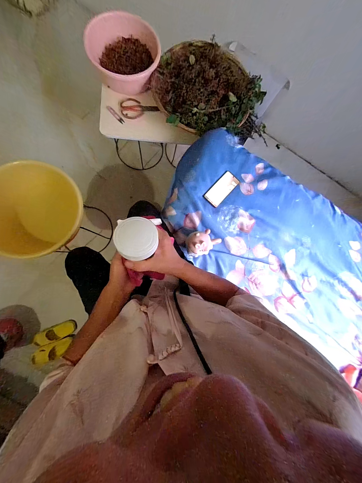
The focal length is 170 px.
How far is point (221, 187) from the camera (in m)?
0.713
